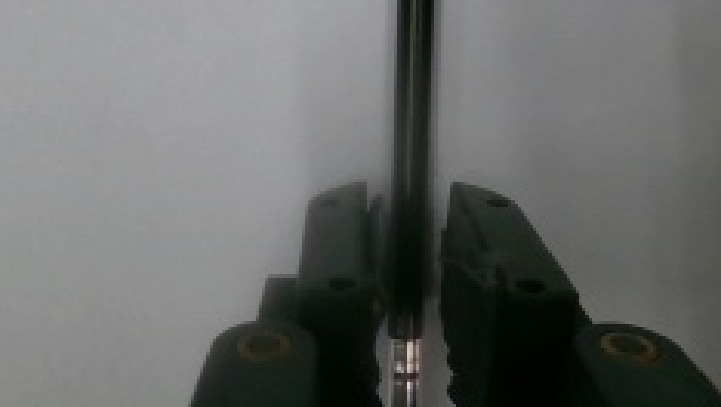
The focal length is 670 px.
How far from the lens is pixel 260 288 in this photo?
0.11 m

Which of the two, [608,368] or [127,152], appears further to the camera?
[127,152]

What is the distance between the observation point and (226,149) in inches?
4.30

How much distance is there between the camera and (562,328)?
7.2 cm

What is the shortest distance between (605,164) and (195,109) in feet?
0.23

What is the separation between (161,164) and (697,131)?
90mm

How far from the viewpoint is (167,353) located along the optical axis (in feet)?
0.37

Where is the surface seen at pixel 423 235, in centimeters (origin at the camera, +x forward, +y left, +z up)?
(9.6, -0.9, -0.5)

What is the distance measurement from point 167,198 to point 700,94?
9.1 centimetres

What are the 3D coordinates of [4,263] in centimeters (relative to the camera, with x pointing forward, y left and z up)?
(10.9, 5.9, -1.0)

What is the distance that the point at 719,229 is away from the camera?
0.385 feet

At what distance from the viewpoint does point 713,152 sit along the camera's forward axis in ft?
0.38

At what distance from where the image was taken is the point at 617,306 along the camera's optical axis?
11.8 centimetres

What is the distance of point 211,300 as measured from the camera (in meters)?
0.11

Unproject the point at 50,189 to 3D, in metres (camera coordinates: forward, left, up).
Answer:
(0.108, 0.051, 0.002)

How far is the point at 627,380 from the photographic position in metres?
0.06

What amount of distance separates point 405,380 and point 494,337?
2.8 centimetres

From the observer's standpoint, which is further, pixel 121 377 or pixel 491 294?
pixel 121 377

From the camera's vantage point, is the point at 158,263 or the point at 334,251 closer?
the point at 334,251

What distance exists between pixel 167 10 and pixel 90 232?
0.125 ft

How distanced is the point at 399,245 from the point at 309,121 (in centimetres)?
2.8
